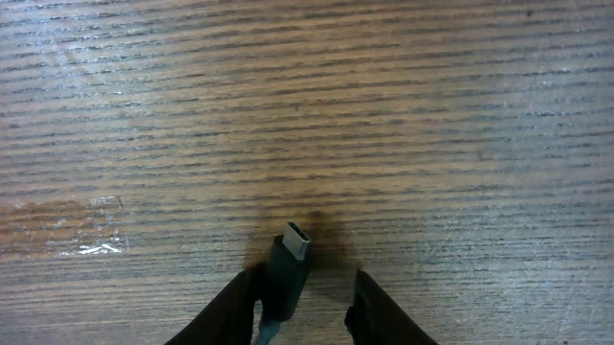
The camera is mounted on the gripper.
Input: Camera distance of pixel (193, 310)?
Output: 10.0 cm
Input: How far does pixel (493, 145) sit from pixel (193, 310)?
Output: 10.2 cm
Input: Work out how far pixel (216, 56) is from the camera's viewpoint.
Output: 7.6 cm
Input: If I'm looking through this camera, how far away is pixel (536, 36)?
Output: 7.5 cm
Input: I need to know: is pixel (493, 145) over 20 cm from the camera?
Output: nope
